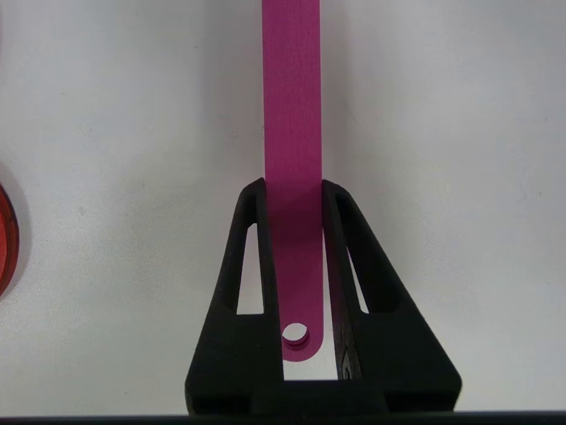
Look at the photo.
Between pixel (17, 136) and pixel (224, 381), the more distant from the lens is pixel (17, 136).
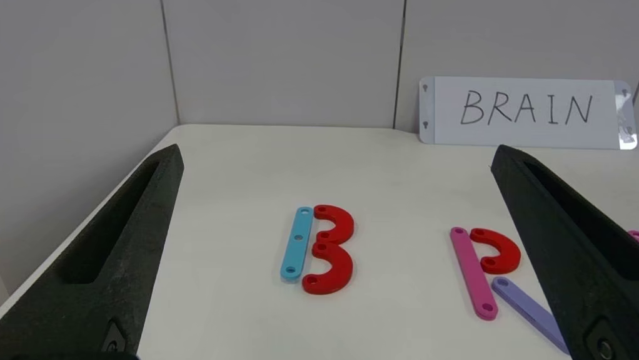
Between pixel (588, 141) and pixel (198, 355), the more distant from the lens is pixel (588, 141).
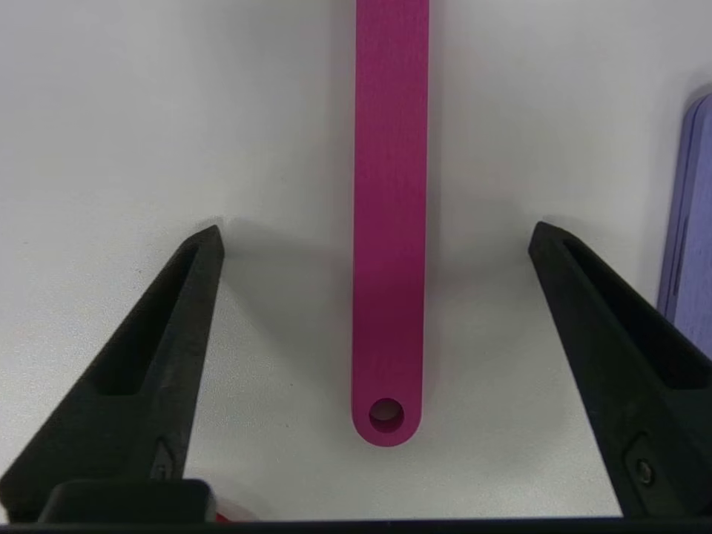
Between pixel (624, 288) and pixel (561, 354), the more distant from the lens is pixel (561, 354).
